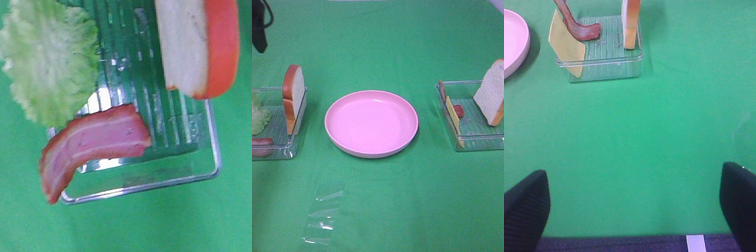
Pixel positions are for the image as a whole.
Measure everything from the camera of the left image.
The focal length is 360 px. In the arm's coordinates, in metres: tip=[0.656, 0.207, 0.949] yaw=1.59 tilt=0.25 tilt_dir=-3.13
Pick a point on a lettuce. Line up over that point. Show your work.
Lettuce: at (49, 62)
Spot straight below the gripper: (126, 83)
Offset right in the picture: about -0.065 m
Offset up in the picture: about 0.021 m
Picture right, in the arm's axes = (cos(yaw), sin(yaw)) = (cos(1.59), sin(1.59)) = (-0.019, 1.000)
Picture up, in the arm's axes = (-sin(yaw), cos(yaw)) = (-1.000, -0.019)
Move = offset right * picture right + offset up * picture up = -0.065 * (-0.019, 1.000) + 0.021 * (-1.000, -0.019) = (-0.020, -0.065) m
Goal = tip + move = (0.656, 0.207) + (-0.020, -0.065) = (0.636, 0.142) m
Distance to move = sqrt((-0.020)^2 + (-0.065)^2) = 0.068 m
Lined up before the move (within 0.02 m)? 0.068 >= 0.02, so no
